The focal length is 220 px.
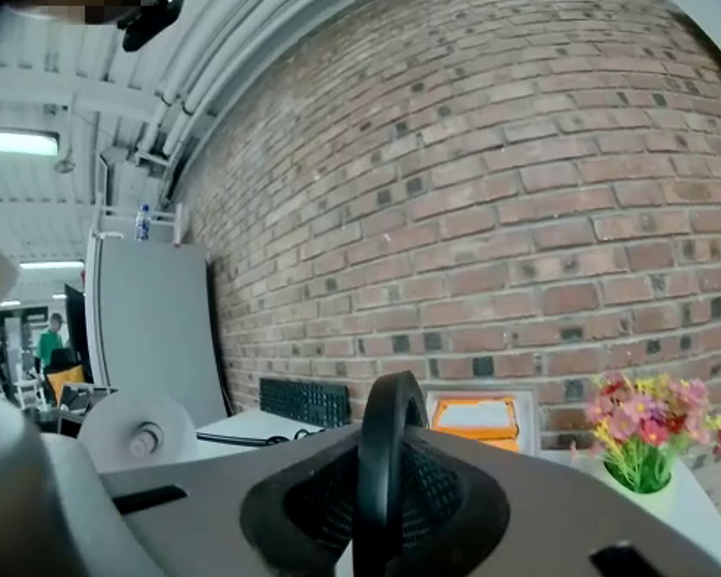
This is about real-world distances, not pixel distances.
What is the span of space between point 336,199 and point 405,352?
44.0cm

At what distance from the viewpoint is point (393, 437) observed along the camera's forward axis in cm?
8.1

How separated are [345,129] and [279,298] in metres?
0.561

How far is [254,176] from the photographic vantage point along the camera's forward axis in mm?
870

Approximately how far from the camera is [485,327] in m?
0.376

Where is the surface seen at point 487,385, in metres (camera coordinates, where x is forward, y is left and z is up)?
(0.364, -0.247, -0.187)

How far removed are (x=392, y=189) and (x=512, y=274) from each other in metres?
0.325

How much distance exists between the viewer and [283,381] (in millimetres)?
679

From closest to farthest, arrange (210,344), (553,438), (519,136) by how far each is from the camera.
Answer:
(553,438) → (519,136) → (210,344)

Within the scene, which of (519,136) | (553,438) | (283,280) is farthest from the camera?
(283,280)

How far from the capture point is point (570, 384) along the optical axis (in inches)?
10.76

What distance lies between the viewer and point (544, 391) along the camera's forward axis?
0.984ft

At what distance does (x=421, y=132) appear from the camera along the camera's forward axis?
467mm

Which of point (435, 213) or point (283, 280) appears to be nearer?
point (435, 213)

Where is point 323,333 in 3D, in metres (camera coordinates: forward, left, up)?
(0.614, 0.107, -0.124)

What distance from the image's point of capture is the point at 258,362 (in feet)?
2.665

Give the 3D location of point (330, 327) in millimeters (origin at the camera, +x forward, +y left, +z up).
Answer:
(597, 83, -105)

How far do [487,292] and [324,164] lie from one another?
0.572 meters

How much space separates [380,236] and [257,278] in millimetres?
532

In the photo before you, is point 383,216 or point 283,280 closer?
point 383,216

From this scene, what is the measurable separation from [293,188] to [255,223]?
0.238 metres

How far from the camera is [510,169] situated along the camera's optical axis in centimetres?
35.8
